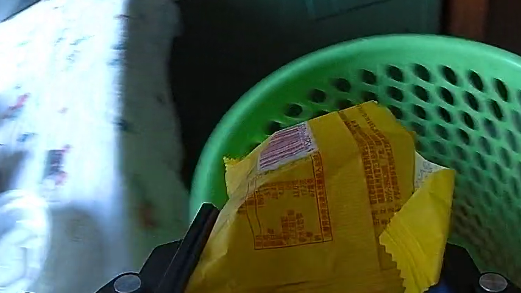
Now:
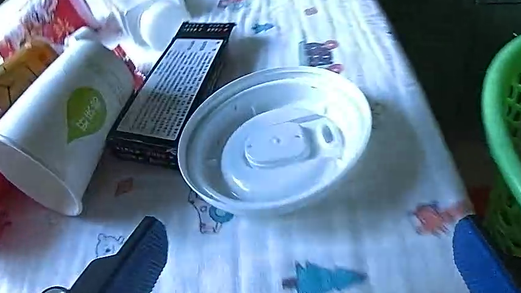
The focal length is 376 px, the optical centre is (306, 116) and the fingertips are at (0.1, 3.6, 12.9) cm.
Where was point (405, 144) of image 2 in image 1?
[96, 255]
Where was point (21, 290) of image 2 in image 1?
out of view
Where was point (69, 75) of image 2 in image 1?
out of view
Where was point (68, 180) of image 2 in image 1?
out of view
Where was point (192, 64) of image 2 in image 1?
out of view
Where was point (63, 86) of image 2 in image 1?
out of view
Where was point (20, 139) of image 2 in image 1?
out of view
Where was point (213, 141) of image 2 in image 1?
out of view
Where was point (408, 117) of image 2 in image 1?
[103, 224]
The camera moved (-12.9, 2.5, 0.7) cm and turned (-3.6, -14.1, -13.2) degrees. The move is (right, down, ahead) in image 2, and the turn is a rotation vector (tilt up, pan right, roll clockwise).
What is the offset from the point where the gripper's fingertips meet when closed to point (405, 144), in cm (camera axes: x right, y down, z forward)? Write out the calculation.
In image 1: (96, 255)
Lens distortion: too large to triangulate
Depth ≈ 18.4 cm
Right of the camera ≈ 5.0 cm
Down from the camera ≈ 1.4 cm
From the fingertips = (right, down, depth) − fingertips = (5.0, 1.4, 18.4) − (0.1, 3.6, 12.9) = (4.9, -2.2, 5.5) cm
Between the fingers? no
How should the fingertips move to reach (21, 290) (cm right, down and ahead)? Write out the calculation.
In image 1: out of view, so can't triangulate
Depth ≈ 14.1 cm
Right of the camera ≈ -15.2 cm
Down from the camera ≈ 9.2 cm
From the fingertips = (right, down, depth) − fingertips = (-15.2, 9.2, 14.1) − (0.1, 3.6, 12.9) = (-15.3, 5.6, 1.2) cm
Between the fingers? no
